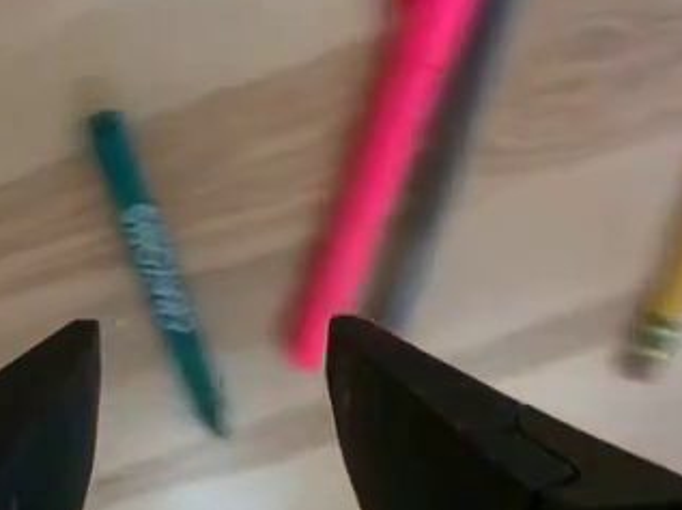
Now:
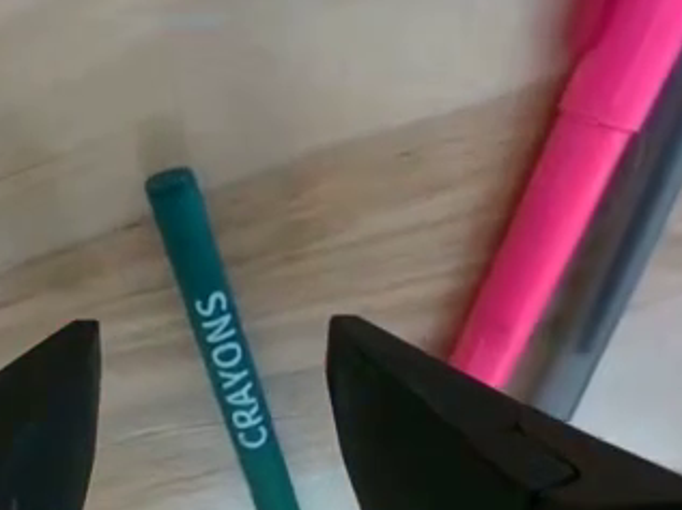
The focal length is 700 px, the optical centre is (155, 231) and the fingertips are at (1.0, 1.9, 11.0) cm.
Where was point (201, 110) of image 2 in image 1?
[125, 64]
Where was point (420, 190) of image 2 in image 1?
[294, 121]
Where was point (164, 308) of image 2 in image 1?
[101, 224]
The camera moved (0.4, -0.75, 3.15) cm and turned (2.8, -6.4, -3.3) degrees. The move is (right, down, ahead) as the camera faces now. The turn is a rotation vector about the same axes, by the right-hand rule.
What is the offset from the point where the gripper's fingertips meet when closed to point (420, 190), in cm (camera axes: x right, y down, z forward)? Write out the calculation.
Same point in image 1: (294, 121)
Lens distortion: small
Without the rotation = (294, 121) rotated by (-2.8, 6.4, 3.3) degrees = (382, 164)
Shift in x = 382 - 420 = -38 px
Pixels from centre = 382 - 155 = 227 px
Depth = (focal length · move right - pixels from centre · move ahead) / shift = (700 · 0.4 - 227 · 3.15) / (-38) = (280 - 715.05) / (-38) = -435.05 / (-38) = 11.4 cm
Right of the camera = (x - centre x) · depth / focal length = (420 - 155) · 11.4 / 700 = 4.3 cm
Down from the camera = (y - centre y) · depth / focal length = (190 - 231) · 11.4 / 700 = -0.7 cm
Offset = (right, down, depth) - fingertips = (4.3, -0.7, 11.4) - (1.0, 1.9, 11.0) = (3.3, -2.6, 0.4) cm
If I closed now, would that point be between the fingertips? no
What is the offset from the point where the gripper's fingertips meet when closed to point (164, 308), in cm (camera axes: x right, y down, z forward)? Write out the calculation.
Same point in image 1: (101, 224)
Lens distortion: small
Without the rotation = (101, 224) rotated by (-2.8, 6.4, 3.3) degrees = (179, 257)
Shift in y = 257 - 308 = -51 px
Pixels from centre = 257 - 231 = 26 px
Depth = (focal length · move down - pixels from centre · move ahead) / shift = (700 · (-0.75) - 26 · 3.15) / (-51) = (-525 - 81.9) / (-51) = -606.9 / (-51) = 11.9 cm
Right of the camera = (x - centre x) · depth / focal length = (164 - 155) · 11.9 / 700 = 0.2 cm
Down from the camera = (y - centre y) · depth / focal length = (308 - 231) · 11.9 / 700 = 1.3 cm
Offset = (right, down, depth) - fingertips = (0.2, 1.3, 11.9) - (1.0, 1.9, 11.0) = (-0.8, -0.6, 0.9) cm
If I closed now, would that point be between the fingertips? maybe
